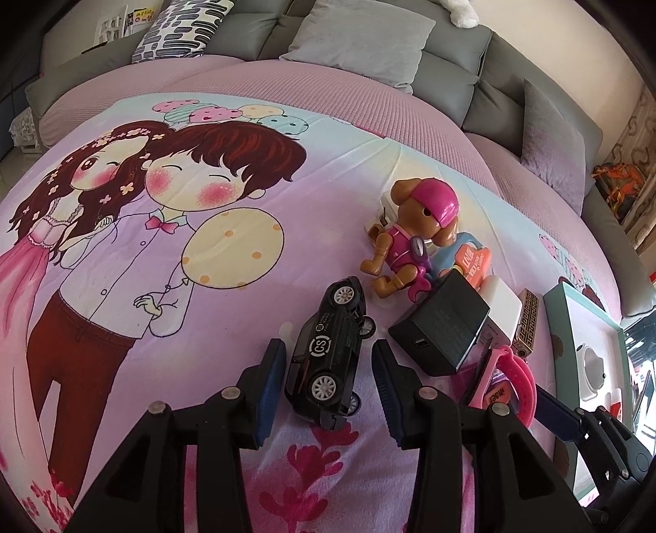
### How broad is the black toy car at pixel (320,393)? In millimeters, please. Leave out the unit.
29

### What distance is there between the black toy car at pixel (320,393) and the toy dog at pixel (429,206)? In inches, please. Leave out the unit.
4.3

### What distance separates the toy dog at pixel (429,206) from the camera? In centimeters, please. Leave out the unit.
12.7

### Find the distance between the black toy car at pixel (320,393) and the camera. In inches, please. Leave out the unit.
3.6

